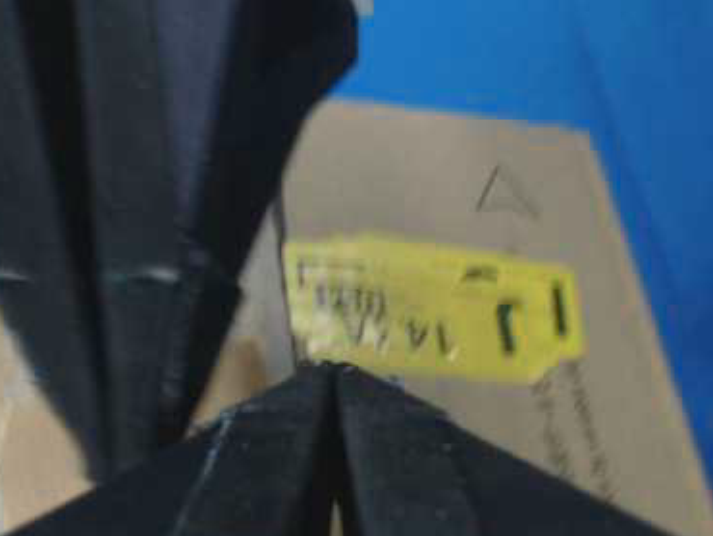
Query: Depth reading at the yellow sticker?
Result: 25.0 centimetres
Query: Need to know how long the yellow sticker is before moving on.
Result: 6.1 centimetres
